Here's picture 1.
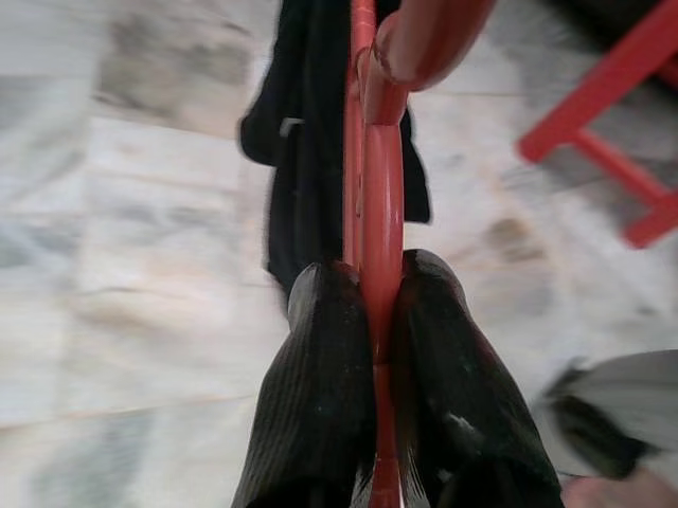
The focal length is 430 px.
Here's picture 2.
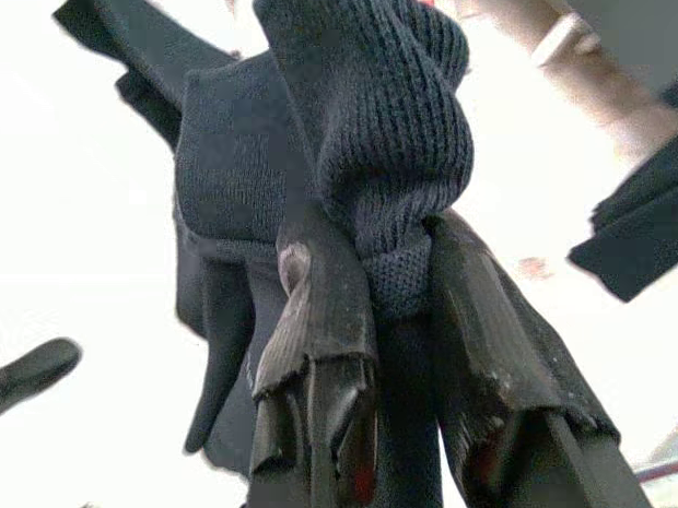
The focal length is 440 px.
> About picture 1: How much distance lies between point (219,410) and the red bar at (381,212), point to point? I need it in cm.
Approximately 69.0cm.
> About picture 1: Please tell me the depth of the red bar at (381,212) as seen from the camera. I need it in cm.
Approximately 7.9cm.
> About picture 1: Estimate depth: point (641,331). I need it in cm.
Approximately 82.4cm.
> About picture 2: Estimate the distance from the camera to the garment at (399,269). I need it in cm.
Approximately 7.3cm.
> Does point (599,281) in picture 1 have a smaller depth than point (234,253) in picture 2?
No.
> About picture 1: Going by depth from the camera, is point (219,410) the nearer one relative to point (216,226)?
Yes.
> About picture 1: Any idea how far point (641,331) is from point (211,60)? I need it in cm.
Approximately 103.3cm.
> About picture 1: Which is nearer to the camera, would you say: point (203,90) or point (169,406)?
Point (169,406).
